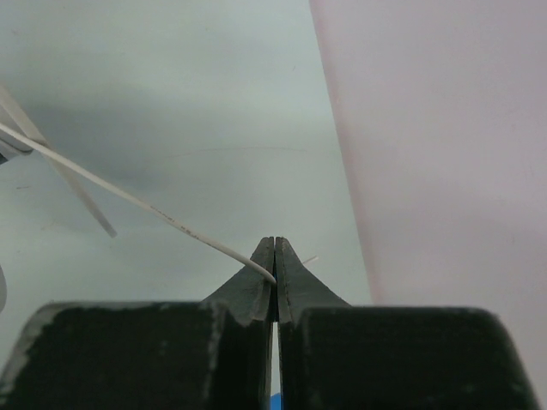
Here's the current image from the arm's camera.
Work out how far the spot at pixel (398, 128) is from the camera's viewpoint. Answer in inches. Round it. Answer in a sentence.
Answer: The spot at pixel (398, 128) has a depth from the camera of 21 inches.
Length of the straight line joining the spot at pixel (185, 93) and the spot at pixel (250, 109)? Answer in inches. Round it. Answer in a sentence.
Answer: The actual distance between the spot at pixel (185, 93) and the spot at pixel (250, 109) is close to 4 inches.
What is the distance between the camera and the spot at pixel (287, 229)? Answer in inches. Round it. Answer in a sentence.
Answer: From where the picture was taken, the spot at pixel (287, 229) is about 19 inches away.
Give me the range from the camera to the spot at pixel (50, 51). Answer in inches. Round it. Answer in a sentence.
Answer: Along the camera's viewing axis, the spot at pixel (50, 51) is 13 inches out.
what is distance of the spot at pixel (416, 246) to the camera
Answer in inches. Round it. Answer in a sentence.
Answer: Relative to the camera, the spot at pixel (416, 246) sits at a depth of 20 inches.
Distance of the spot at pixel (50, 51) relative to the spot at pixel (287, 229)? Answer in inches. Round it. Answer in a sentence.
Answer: A straight line from the spot at pixel (287, 229) to the spot at pixel (50, 51) would be 14 inches long.
